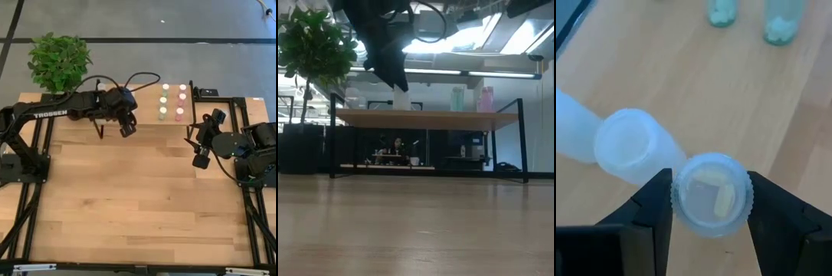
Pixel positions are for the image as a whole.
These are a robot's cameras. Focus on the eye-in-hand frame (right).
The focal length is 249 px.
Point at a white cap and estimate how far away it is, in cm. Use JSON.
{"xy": [711, 193], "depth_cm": 9.4}
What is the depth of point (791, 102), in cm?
16.1
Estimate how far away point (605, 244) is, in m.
0.035
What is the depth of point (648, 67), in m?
0.191
